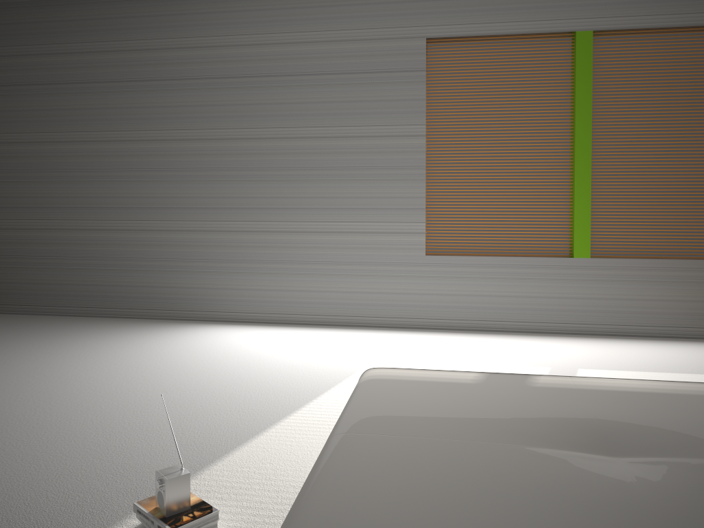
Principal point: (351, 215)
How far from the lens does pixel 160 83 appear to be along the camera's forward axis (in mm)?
5819

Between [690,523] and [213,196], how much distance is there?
16.4 feet

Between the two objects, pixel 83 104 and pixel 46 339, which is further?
pixel 83 104

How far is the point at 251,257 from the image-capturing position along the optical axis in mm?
5719

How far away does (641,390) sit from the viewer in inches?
82.7

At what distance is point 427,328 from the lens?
546 centimetres

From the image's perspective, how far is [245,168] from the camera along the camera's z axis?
224 inches

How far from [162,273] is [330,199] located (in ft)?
5.92

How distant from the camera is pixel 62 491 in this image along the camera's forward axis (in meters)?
2.46

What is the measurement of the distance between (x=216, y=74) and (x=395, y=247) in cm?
233

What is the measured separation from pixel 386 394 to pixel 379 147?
143 inches

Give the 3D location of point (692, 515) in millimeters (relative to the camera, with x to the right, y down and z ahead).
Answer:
(718, 632, 1281)

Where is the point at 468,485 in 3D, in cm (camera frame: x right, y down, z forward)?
(27, 63, 141)

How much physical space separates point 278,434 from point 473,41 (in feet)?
12.5

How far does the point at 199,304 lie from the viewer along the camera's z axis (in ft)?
19.1

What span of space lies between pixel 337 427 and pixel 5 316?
5468 millimetres

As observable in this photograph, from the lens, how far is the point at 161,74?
582 cm

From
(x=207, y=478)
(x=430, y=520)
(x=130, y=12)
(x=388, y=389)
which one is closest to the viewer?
(x=430, y=520)

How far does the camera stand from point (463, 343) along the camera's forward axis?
4937mm

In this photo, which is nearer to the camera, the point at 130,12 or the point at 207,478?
the point at 207,478

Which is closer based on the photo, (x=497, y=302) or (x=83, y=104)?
(x=497, y=302)

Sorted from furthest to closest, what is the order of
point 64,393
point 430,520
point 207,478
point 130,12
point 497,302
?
1. point 130,12
2. point 497,302
3. point 64,393
4. point 207,478
5. point 430,520

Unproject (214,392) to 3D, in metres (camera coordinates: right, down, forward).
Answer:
(-0.84, 1.08, 3.71)
